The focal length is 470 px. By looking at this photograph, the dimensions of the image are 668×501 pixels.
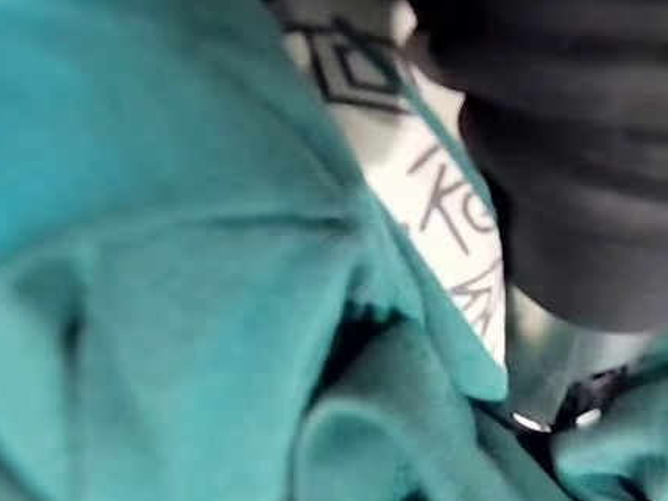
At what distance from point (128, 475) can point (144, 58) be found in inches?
1.76

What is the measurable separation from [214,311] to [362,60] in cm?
3.8

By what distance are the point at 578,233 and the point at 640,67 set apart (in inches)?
1.43

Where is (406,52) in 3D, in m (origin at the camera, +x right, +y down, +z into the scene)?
(0.010, -0.027, 0.063)

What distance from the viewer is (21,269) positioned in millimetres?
53

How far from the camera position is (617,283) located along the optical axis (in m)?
0.068

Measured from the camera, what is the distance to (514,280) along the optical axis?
74mm

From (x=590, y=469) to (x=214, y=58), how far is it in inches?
3.61

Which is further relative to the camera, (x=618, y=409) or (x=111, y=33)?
(x=618, y=409)

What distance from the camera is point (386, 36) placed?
0.063m

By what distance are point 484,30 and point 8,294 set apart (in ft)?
0.197

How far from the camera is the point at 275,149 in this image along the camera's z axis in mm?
56

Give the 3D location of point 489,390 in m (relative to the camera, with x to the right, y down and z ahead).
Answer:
(0.024, 0.022, 0.073)

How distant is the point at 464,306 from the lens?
6.8 cm

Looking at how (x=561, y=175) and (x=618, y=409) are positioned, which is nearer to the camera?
(x=561, y=175)

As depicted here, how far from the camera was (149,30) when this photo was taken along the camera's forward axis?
0.181ft

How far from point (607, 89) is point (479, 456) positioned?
0.218ft

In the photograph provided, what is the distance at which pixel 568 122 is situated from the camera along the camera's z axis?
58 mm

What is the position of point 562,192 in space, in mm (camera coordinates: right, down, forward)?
(32, -8, 61)

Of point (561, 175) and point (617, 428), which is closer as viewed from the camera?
point (561, 175)

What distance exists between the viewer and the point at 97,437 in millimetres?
55
